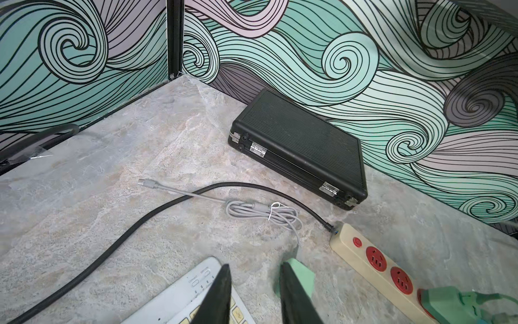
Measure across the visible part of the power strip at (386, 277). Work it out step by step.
Actual span: about 5.2 cm
Edges: (377, 289), (397, 265)
Span in the image = sqrt((397 - 377)^2 + (289 - 265)^2) = 31 px
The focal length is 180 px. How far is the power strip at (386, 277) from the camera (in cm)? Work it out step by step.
Depth = focal length * actual span / span in the image = 180 * 5.2 / 31 = 30.2 cm
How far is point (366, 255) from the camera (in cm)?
30.1
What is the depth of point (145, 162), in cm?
31.3
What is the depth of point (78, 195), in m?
0.248
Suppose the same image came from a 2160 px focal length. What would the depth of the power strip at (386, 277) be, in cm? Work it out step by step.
Depth = focal length * actual span / span in the image = 2160 * 5.2 / 31 = 362.3 cm
